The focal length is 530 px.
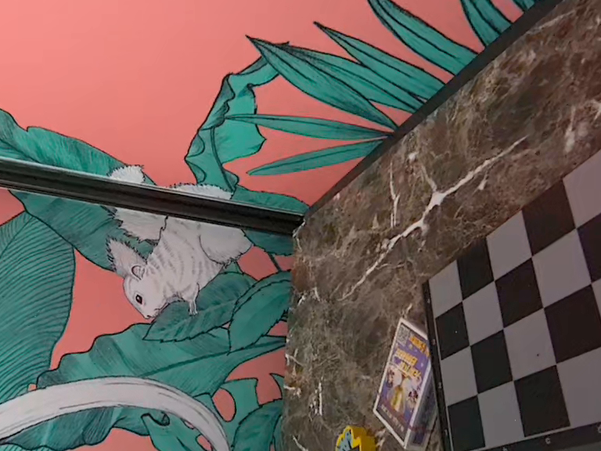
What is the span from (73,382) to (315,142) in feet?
1.53

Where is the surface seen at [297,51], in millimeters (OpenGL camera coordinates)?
(-10, 158, -557)

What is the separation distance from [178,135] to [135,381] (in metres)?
0.35

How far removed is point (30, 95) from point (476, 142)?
494mm

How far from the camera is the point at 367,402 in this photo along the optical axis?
57.7cm

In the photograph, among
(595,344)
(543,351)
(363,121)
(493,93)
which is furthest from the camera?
(363,121)

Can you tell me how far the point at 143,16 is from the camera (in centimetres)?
50.8

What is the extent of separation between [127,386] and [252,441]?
20.6 centimetres

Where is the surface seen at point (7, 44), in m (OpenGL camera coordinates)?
(-0.324, 0.193, -0.536)

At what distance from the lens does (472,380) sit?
1.318ft

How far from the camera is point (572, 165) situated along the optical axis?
1.338 feet

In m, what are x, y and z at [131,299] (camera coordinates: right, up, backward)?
(-0.265, -0.109, -0.792)

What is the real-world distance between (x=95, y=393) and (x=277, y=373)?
0.29 metres

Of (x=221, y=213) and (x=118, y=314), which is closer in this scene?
(x=118, y=314)

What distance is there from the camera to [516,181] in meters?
0.45

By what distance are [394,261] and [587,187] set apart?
24.4 centimetres

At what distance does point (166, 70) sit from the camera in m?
0.58

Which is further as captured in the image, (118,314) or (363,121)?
(118,314)

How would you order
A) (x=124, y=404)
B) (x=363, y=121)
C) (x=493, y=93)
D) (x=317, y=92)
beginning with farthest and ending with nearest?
(x=124, y=404), (x=363, y=121), (x=317, y=92), (x=493, y=93)

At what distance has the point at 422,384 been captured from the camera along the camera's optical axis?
1.536 ft

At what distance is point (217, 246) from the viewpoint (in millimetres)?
872

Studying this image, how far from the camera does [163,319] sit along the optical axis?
0.80 meters

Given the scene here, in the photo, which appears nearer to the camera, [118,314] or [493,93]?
[493,93]
